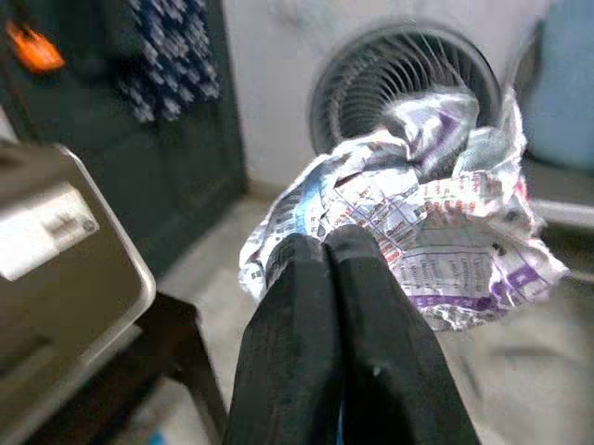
- For this image, determine the depth of the spot at pixel (x=65, y=278).
- 0.408 m.
- Depth-wise, which is further back, the spot at pixel (x=457, y=115) or the spot at pixel (x=518, y=356)?
- The spot at pixel (x=518, y=356).
- Which one is closer to the lens, the spot at pixel (x=60, y=398) or the spot at pixel (x=19, y=230), in this image?
- The spot at pixel (x=19, y=230).
- Looking at this photo, what's the depth of the spot at pixel (x=436, y=213)?
- 0.127 m.
- How far from the camera would you say the spot at pixel (x=534, y=292) is?
- 0.124 m.
- Using depth, how far is the spot at pixel (x=436, y=213) from the spot at pixel (x=518, y=356)?
- 1.010 m.
